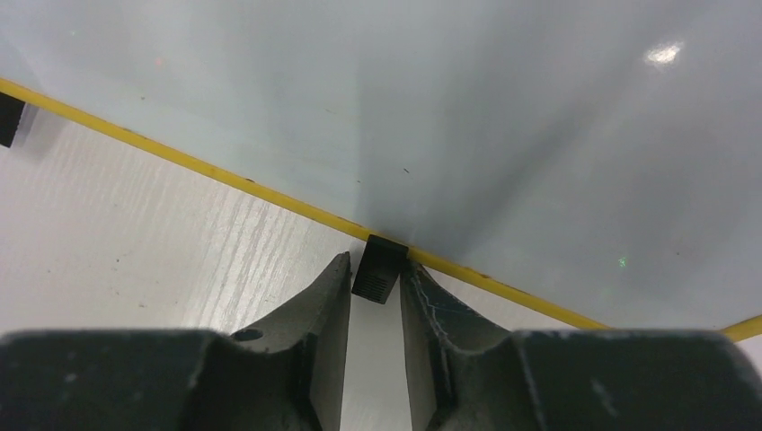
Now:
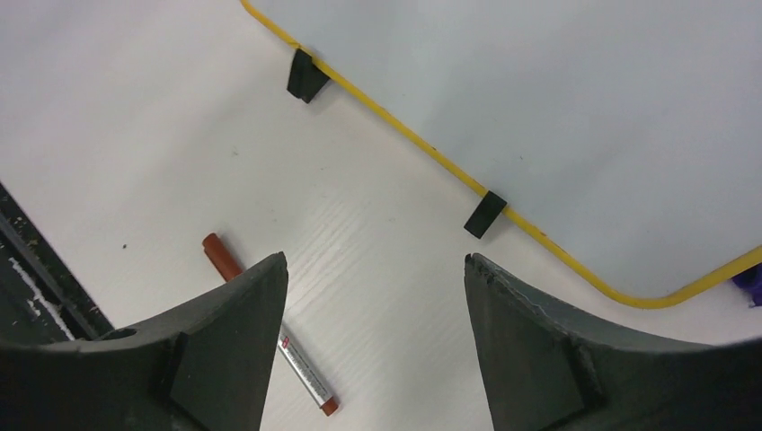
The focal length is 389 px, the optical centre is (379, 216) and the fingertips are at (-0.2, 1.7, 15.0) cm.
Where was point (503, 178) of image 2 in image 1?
[388, 211]
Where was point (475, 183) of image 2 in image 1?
[343, 222]
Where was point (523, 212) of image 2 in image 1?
[439, 253]
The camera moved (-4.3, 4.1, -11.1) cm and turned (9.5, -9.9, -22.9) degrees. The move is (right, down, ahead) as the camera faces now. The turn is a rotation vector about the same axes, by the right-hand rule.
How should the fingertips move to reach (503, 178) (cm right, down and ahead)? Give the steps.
Match in image 1: (388, 211)
Lens distortion: small
Without the rotation = (388, 211) rotated by (-9.5, 9.9, 22.9) degrees = (443, 293)
Disparity in y = 293 - 178 = 115 px
Pixels from centre = 293 - 216 = 77 px
Depth = (focal length * move down - pixels from centre * move ahead) / disparity = (389 * 4.1 - 77 * (-11.1)) / 115 = (1594.9 - (-854.7)) / 115 = 2449.6 / 115 = 21.3 cm
Right of the camera = (x - centre x) * depth / focal length = (503 - 379) * 21.3 / 389 = 6.8 cm
Down from the camera = (y - centre y) * depth / focal length = (178 - 216) * 21.3 / 389 = -2.1 cm
From the fingertips = (right, down, depth) - fingertips = (6.8, -2.1, 21.3) - (-0.2, 1.7, 15.0) = (7.0, -3.8, 6.3) cm
Would the fingertips close on that exact spot? no
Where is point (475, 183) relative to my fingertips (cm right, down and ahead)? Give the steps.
Match in image 1: (343, 222)
Lens distortion: small
Without the rotation = (343, 222) rotated by (-9.5, 9.9, 22.9) degrees = (396, 284)
Disparity in y = 284 - 183 = 101 px
Pixels from centre = 284 - 216 = 68 px
Depth = (focal length * move down - pixels from centre * move ahead) / disparity = (389 * 4.1 - 68 * (-11.1)) / 101 = (1594.9 - (-754.8)) / 101 = 2349.7 / 101 = 23.3 cm
Right of the camera = (x - centre x) * depth / focal length = (475 - 379) * 23.3 / 389 = 5.8 cm
Down from the camera = (y - centre y) * depth / focal length = (183 - 216) * 23.3 / 389 = -2.0 cm
From the fingertips = (right, down, depth) - fingertips = (5.8, -2.0, 23.3) - (-0.2, 1.7, 15.0) = (6.0, -3.7, 8.3) cm
Would the fingertips close on that exact spot? no
